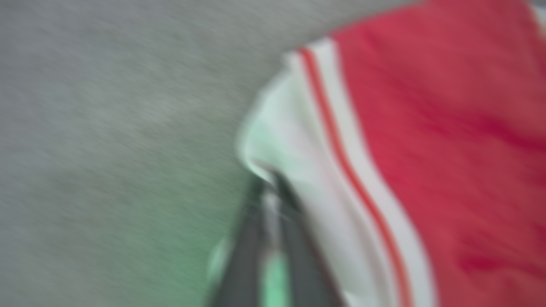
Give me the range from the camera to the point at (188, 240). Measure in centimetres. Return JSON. {"answer_cm": 10.2}
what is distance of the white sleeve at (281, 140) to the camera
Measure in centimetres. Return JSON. {"answer_cm": 9.0}
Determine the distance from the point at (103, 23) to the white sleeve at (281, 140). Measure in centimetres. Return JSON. {"answer_cm": 10.8}
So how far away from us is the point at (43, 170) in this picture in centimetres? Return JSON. {"answer_cm": 10.2}
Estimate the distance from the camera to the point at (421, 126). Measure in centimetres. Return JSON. {"answer_cm": 9.7}
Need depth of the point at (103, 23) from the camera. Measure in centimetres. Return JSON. {"answer_cm": 10.2}
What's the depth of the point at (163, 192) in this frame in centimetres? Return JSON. {"answer_cm": 10.1}
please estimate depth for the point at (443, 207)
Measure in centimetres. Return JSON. {"answer_cm": 9.5}
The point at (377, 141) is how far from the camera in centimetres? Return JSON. {"answer_cm": 9.6}
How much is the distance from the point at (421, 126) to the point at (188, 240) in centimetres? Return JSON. {"answer_cm": 12.4}
